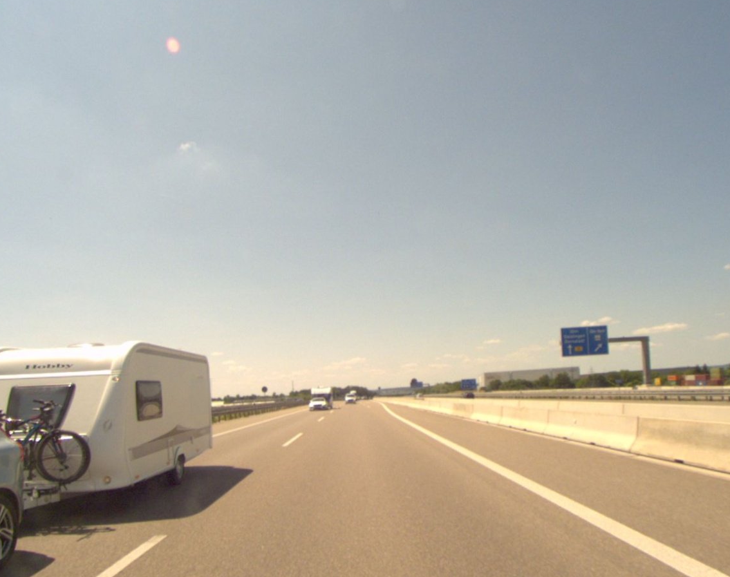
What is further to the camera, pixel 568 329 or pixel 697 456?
pixel 568 329

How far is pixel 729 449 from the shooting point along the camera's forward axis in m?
9.62

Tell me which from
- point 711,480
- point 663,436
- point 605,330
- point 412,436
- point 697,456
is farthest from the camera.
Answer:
point 605,330

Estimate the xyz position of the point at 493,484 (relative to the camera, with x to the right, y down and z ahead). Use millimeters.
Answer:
(2216, 3374, 9738)

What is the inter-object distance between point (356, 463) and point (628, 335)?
7552 cm

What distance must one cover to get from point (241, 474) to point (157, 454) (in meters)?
3.34

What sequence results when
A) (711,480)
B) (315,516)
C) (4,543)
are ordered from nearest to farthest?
(4,543), (315,516), (711,480)

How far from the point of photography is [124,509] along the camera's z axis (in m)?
8.52

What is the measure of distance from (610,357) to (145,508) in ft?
261

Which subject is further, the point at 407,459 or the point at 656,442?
the point at 407,459

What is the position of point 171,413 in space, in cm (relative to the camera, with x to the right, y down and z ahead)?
(-342, 220, 1000)

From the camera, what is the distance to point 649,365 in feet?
259

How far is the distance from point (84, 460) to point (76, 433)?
55 centimetres

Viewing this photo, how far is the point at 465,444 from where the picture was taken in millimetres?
17286

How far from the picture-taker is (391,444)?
711 inches

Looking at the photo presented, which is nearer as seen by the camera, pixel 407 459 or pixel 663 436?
pixel 663 436

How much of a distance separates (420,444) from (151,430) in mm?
10429

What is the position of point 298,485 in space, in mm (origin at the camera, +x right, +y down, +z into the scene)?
(-1217, 3576, 10162)

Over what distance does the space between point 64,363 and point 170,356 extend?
206 centimetres

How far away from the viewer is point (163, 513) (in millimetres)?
8096

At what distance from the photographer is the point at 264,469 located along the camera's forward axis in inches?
507

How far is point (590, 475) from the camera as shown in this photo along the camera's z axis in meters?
10.5

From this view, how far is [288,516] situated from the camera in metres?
7.57
